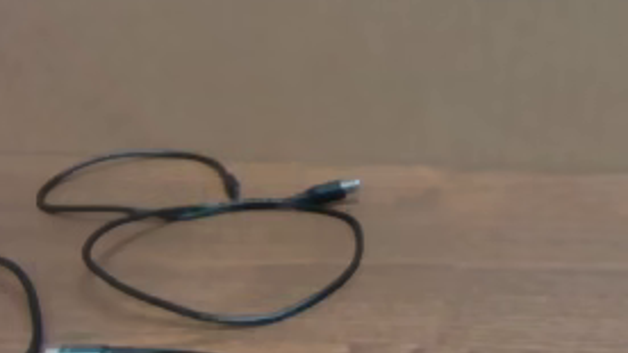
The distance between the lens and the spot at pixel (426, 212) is 54.3 cm.
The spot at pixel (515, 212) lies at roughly 53.1 cm from the camera.
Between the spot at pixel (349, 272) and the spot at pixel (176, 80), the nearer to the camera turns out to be the spot at pixel (349, 272).
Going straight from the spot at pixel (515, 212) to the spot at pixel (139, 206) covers 28.1 cm.
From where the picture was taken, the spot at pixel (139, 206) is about 59.5 cm away.
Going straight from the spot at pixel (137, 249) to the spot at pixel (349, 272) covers 14.9 cm.
